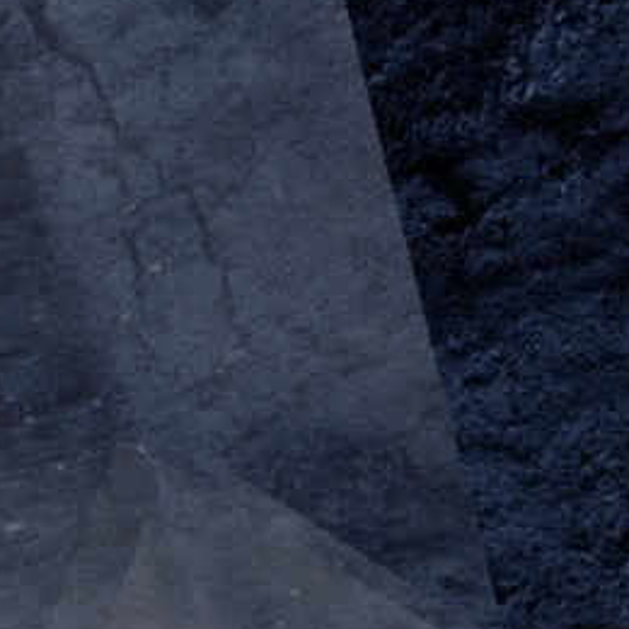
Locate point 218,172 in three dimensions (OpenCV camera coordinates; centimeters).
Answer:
(-45, -64, 419)

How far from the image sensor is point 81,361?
4599 mm

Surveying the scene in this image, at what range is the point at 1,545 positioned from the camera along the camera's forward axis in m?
4.33

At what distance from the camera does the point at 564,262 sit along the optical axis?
1325 mm

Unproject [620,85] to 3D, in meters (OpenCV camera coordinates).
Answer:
(0.49, -0.34, 1.27)

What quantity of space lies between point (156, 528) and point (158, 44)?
2.55m

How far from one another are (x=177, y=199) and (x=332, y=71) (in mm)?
1005

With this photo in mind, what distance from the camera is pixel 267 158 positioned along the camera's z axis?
410 centimetres

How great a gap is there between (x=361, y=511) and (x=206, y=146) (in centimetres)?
202

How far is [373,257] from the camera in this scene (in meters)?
3.98

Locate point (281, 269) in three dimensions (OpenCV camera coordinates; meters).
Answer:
(-0.15, -0.18, 4.14)

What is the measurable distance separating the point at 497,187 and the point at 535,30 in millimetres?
234

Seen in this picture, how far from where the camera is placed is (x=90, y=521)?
448 cm

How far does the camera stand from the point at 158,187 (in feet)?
14.1

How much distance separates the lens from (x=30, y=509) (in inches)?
173

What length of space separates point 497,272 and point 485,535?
496 mm

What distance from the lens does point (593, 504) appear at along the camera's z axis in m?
1.35
